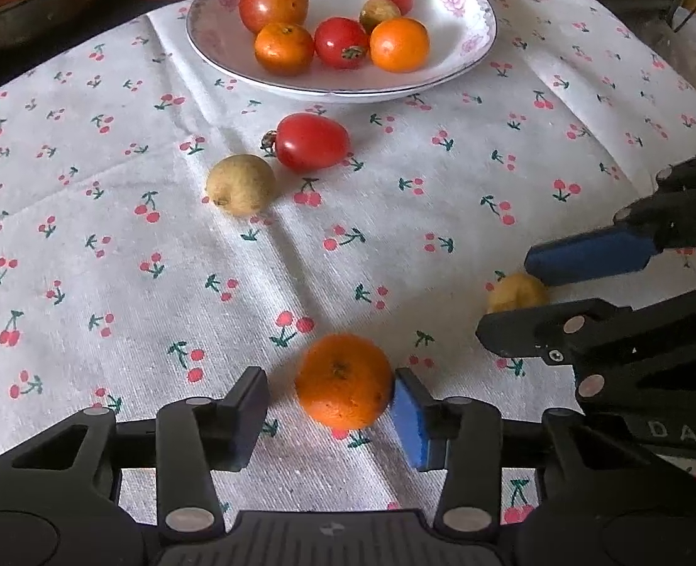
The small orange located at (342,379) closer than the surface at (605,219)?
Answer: yes
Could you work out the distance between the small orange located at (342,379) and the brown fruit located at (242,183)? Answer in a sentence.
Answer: Measured point to point, the small orange located at (342,379) and the brown fruit located at (242,183) are 10 centimetres apart.
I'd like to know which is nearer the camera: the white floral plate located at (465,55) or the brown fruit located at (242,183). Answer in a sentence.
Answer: Between the white floral plate located at (465,55) and the brown fruit located at (242,183), the one more in the foreground is the brown fruit.
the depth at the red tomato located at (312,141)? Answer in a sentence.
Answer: The estimated depth of the red tomato located at (312,141) from the camera is 20 centimetres.
